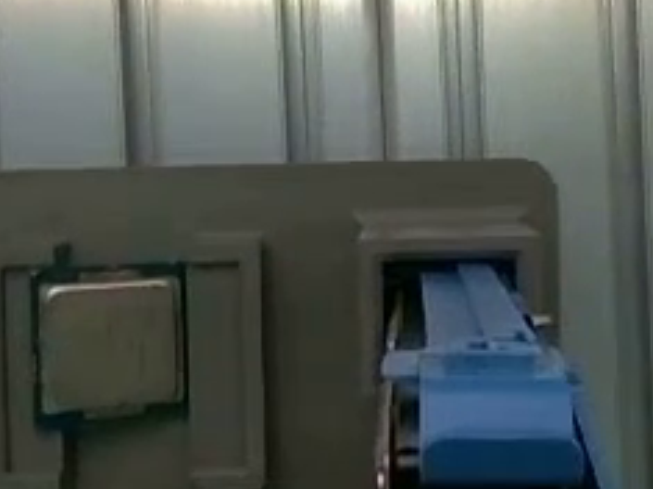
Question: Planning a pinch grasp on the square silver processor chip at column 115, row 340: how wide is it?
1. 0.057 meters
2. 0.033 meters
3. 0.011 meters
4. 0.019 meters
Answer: 2

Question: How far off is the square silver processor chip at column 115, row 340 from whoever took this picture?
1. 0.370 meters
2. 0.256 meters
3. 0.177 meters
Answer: 2

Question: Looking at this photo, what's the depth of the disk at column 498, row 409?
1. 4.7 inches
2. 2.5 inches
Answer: 1

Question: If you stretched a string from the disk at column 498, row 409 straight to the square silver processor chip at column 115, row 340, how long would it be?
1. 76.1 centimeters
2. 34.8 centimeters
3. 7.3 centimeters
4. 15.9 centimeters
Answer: 4

